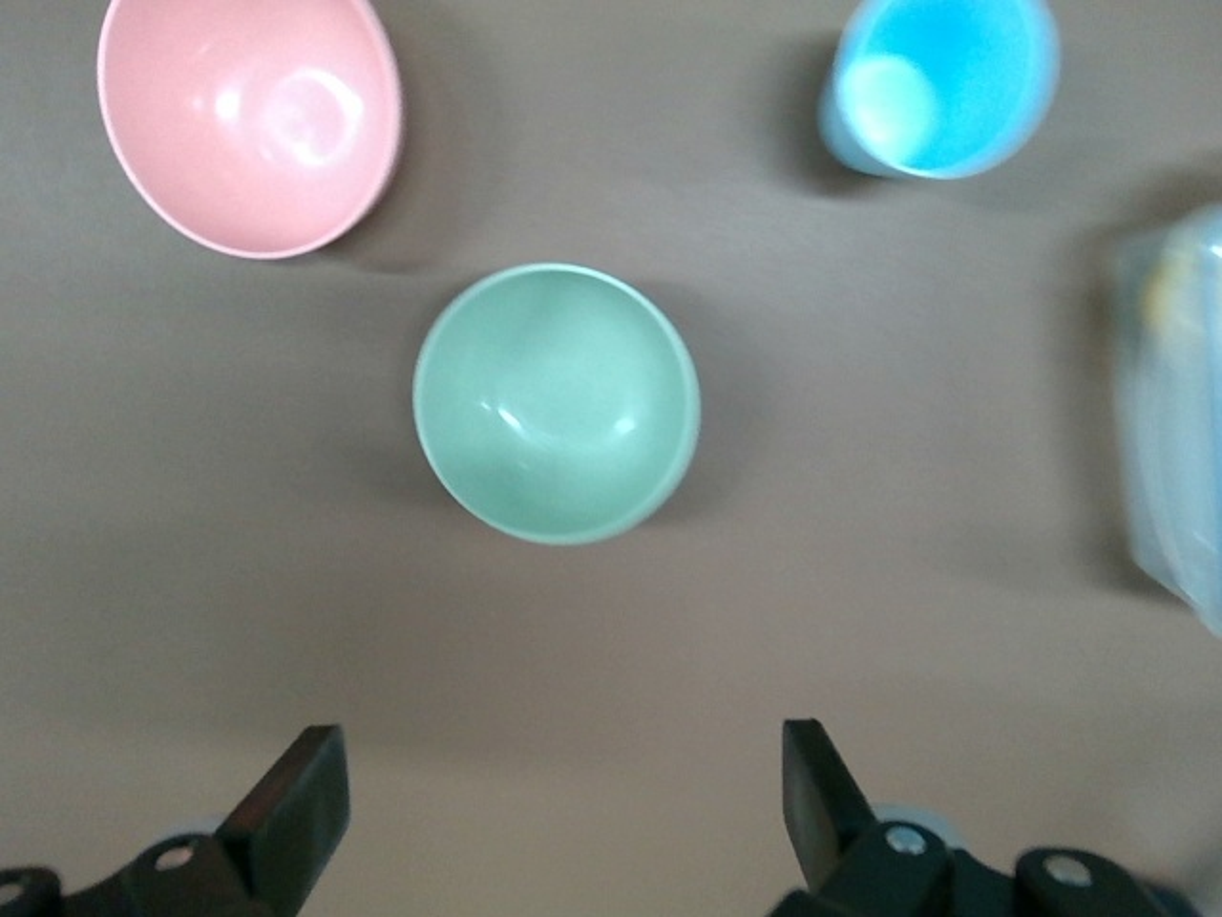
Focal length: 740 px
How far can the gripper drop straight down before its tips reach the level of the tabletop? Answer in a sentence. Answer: The fingertips are 25.8 cm off the tabletop.
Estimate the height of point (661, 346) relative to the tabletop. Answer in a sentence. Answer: Measured up from the tabletop, point (661, 346) is at 2.2 cm.
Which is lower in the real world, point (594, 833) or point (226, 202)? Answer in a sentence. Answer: The one that's lower is point (594, 833).
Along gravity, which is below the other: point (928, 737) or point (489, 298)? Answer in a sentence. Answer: The one that's lower is point (928, 737).
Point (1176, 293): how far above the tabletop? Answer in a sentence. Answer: Point (1176, 293) is 4.7 cm above the tabletop.
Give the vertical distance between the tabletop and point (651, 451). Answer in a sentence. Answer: Measured up from the tabletop, point (651, 451) is at 2.2 cm.
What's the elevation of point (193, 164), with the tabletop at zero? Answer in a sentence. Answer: Point (193, 164) is 2.0 cm above the tabletop.
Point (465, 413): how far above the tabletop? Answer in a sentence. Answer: Measured up from the tabletop, point (465, 413) is at 1.8 cm.
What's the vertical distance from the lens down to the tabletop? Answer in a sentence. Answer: The lens's height over the tabletop is 40.2 cm.
